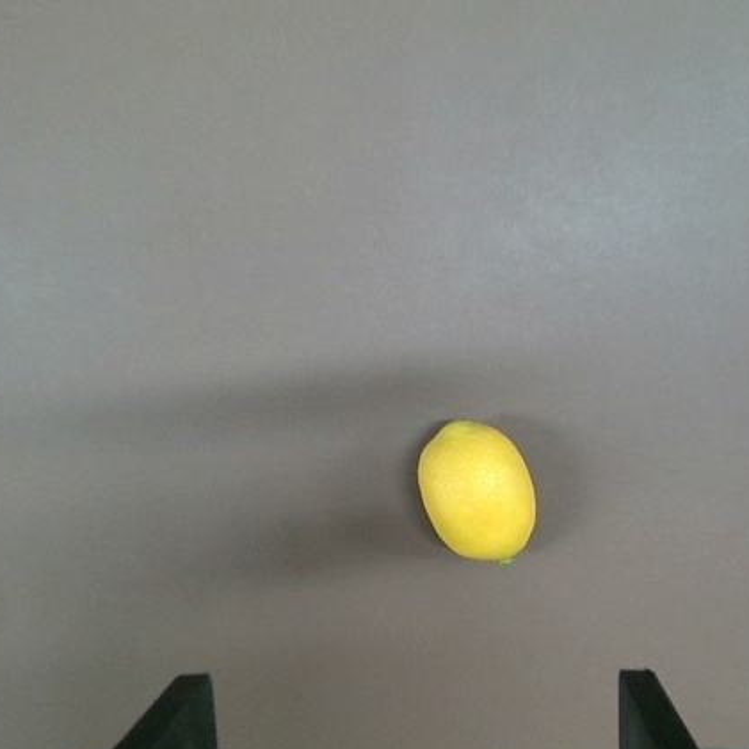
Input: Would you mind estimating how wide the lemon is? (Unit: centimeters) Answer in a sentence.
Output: In reality, the lemon is 6.8 centimeters wide.
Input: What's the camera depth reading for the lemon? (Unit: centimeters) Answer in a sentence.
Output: Seen from the camera, the lemon lies at a depth of 38.7 centimeters.
